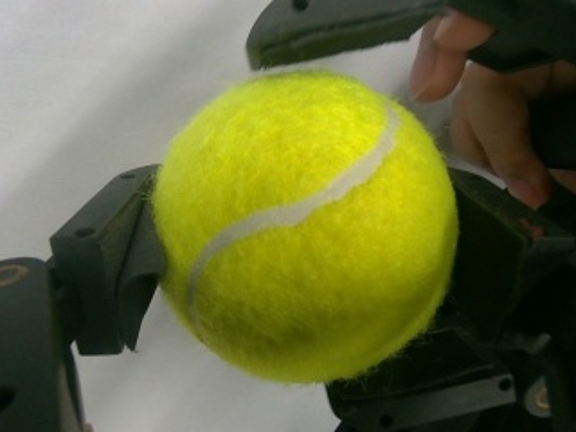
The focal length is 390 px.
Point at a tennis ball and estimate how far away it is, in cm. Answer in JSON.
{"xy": [303, 209], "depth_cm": 7.3}
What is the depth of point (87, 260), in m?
0.073
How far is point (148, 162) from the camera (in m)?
0.157
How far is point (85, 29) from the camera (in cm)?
14.9
